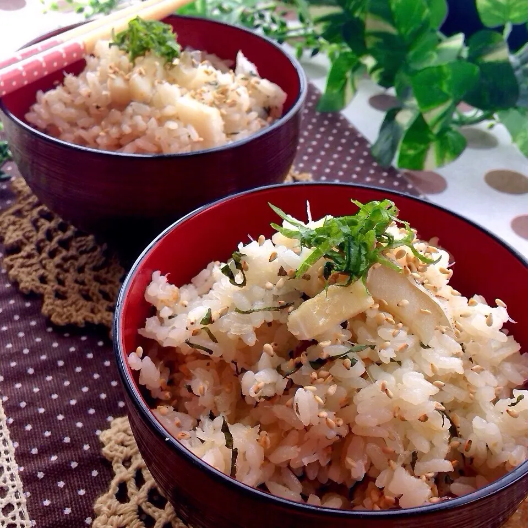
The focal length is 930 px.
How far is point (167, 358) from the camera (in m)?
0.276
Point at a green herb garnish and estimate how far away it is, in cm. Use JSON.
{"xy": [350, 241], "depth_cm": 26.1}
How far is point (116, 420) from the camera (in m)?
0.298
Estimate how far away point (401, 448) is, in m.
0.251
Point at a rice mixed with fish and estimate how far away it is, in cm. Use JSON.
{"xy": [157, 101], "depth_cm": 33.4}
